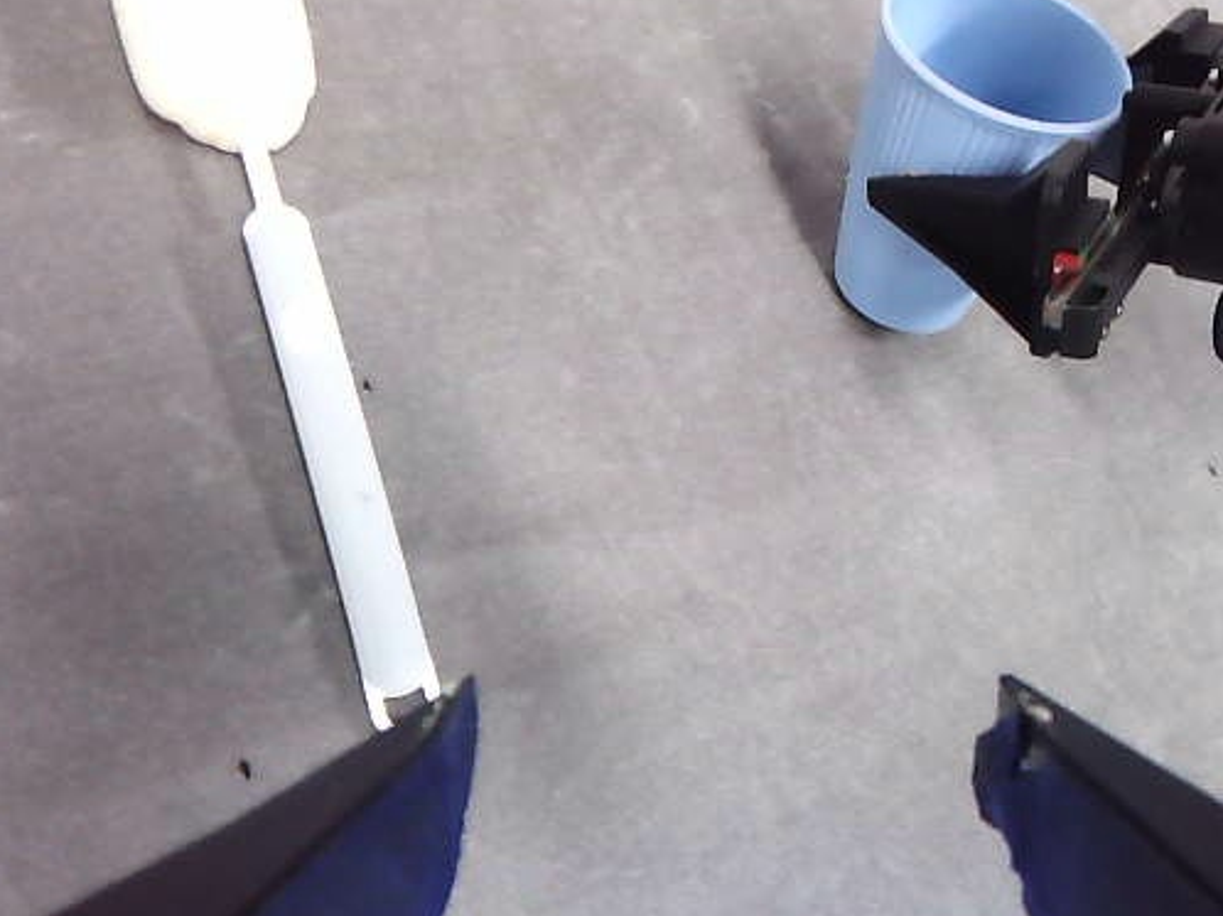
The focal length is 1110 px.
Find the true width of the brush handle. roughly 0.019 m
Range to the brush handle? roughly 0.326 m
